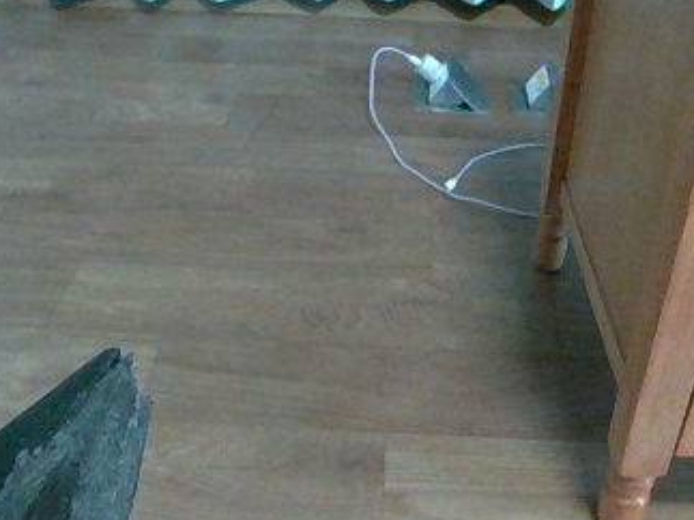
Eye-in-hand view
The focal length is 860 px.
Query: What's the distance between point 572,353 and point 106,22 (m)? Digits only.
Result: 1.172
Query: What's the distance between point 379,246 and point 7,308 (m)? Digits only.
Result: 0.428
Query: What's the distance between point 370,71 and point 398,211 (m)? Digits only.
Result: 0.439
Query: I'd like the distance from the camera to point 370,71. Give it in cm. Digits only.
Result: 147.0
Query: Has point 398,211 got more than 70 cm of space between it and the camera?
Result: yes
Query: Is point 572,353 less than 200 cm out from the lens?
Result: yes
